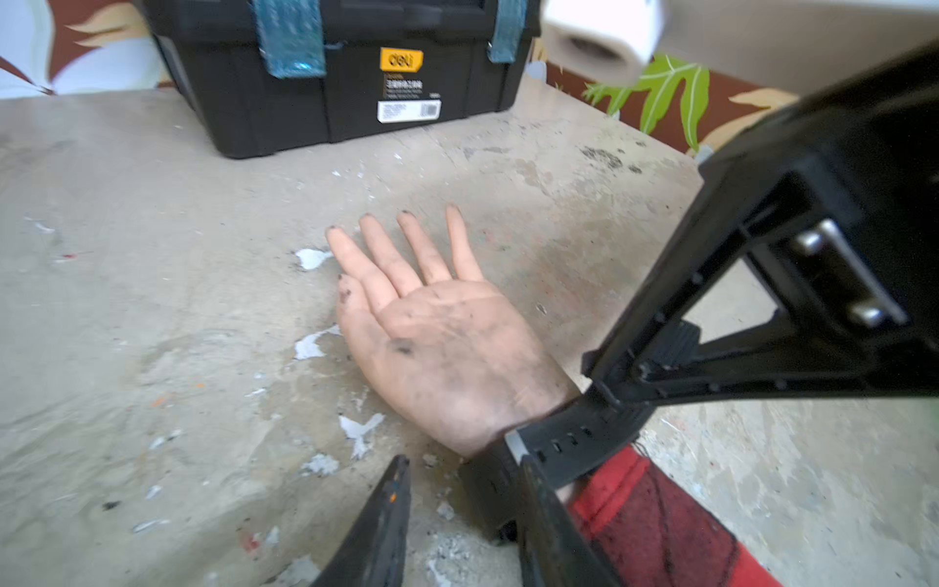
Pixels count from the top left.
Query: How far does the black toolbox at <262, 115> sit to either side of the jaws (cm)? No need to be exact. Spell it out.
Result: Eighteen centimetres to the left
Query: How far is the black toolbox at <262, 115> in front of your fingers, counting only the gripper's forward direction (cm)? No need to be exact. Spell it out.
Result: Twenty-six centimetres
Query: Hand frame: the black toolbox at <262, 115>'s up/down offset from the tool axis (cm)? No need to be exact. Spell it out.
Result: Eight centimetres up
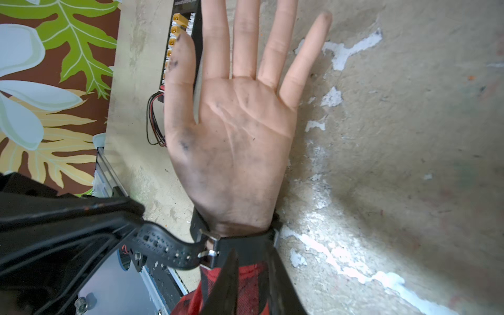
Query: How far does the black watch at <158, 250> sit to either side of the jaws (cm)? No need to be exact. Spell it out.
Result: Five centimetres to the left
